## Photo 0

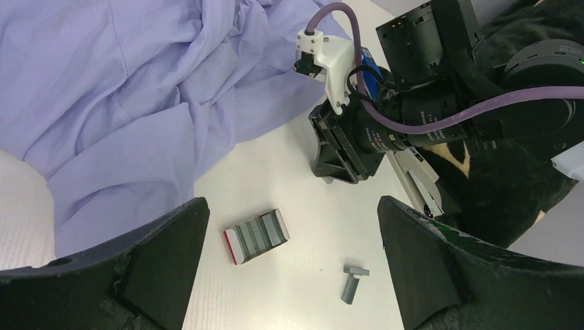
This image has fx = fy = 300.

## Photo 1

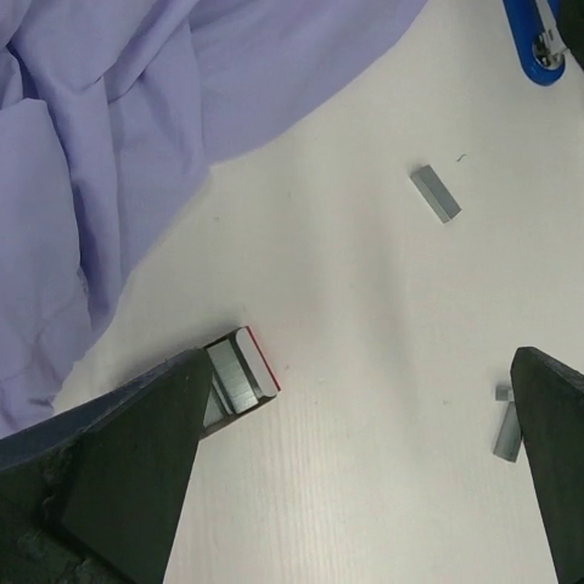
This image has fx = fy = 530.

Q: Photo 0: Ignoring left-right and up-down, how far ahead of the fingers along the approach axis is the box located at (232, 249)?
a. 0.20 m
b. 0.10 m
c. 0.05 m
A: c
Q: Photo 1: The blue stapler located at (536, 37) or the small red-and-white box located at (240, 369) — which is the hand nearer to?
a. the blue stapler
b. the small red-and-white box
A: b
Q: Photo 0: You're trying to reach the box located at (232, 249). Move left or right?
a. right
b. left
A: b
